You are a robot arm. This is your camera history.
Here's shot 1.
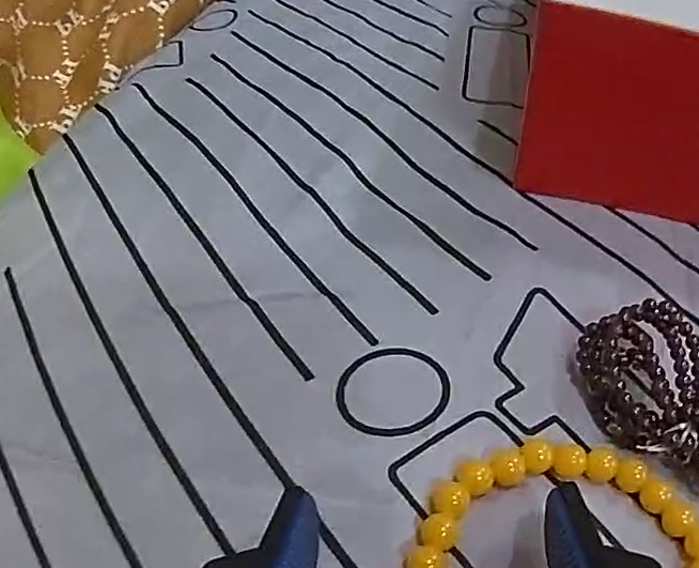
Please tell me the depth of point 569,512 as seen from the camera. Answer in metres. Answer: Looks like 0.10m.
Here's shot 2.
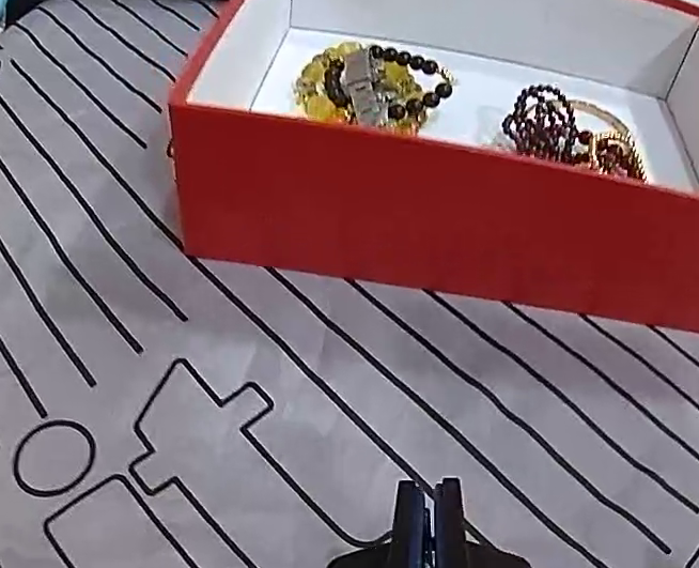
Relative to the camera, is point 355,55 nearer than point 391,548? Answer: Nope.
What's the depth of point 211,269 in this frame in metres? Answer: Approximately 0.23m.
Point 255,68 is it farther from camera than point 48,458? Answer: Yep.
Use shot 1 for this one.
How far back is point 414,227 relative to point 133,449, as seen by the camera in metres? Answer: 0.05m behind.
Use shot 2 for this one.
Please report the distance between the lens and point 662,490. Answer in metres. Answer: Somewhere near 0.19m.
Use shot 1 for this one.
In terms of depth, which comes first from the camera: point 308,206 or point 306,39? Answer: Point 308,206, by the look of it.
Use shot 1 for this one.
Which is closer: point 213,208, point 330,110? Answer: That's point 213,208.
